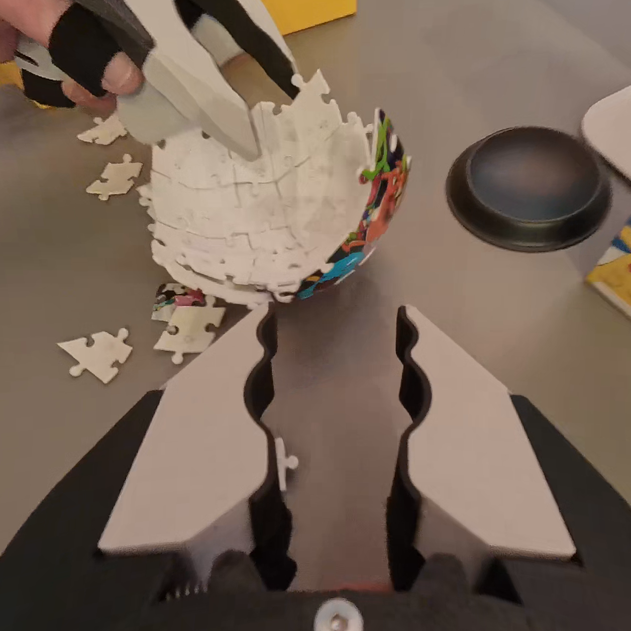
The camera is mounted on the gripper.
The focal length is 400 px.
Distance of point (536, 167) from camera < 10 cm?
No.

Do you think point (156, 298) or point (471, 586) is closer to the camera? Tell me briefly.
Point (471, 586), I think.

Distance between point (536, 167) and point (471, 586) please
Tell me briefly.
Around 23.3 cm.

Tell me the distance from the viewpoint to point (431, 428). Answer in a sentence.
Point (431, 428) sits about 8.0 cm away.

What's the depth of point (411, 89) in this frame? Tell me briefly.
29.7 cm from the camera.

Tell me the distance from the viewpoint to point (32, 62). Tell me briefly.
Approximately 23.1 cm.

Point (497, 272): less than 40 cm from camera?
Yes.

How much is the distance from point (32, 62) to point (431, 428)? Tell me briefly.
About 27.4 cm, straight-line.

